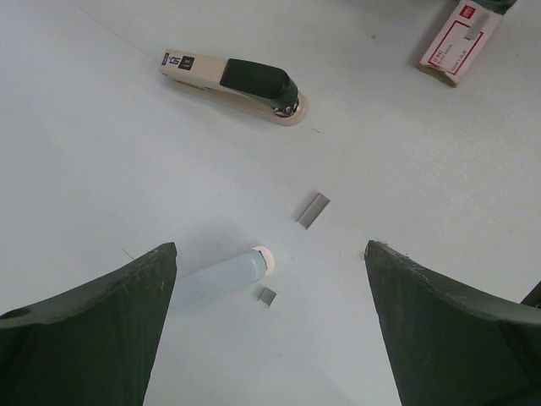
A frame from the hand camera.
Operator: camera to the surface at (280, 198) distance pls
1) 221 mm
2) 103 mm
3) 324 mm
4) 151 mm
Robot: 3) 324 mm
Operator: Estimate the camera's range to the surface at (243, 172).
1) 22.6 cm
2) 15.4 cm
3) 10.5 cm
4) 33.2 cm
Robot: 4) 33.2 cm
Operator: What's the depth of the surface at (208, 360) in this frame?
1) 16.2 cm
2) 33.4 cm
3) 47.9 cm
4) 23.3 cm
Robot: 2) 33.4 cm
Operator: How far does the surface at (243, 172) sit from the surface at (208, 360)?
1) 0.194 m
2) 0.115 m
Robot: 1) 0.194 m
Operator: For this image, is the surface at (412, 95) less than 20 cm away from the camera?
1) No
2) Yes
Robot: 1) No
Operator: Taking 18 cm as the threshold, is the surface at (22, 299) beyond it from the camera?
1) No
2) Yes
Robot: 2) Yes
